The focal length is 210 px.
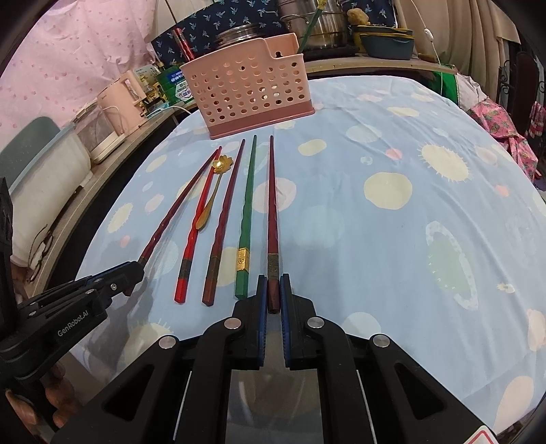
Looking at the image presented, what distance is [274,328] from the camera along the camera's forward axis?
120 millimetres

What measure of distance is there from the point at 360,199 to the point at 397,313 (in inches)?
3.82

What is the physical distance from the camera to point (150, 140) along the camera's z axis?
0.57 meters

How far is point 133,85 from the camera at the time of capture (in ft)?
1.71

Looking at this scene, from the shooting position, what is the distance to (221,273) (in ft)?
0.52

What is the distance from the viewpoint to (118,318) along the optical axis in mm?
154

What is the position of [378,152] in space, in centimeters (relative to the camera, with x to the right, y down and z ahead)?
(11.2, -8.3, 19.7)

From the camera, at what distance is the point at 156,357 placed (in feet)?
0.18

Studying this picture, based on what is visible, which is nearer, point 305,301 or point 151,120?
point 305,301

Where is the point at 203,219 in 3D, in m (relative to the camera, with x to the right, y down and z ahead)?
(-0.070, -0.010, 0.200)

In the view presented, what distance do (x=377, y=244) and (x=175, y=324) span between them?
16.2 centimetres

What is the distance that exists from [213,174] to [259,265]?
155 millimetres

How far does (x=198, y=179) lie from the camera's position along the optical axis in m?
0.26

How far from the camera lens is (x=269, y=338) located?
0.382ft

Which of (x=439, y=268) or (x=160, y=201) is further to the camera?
(x=160, y=201)

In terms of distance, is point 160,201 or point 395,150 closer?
point 395,150

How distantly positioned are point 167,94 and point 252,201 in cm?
80.3
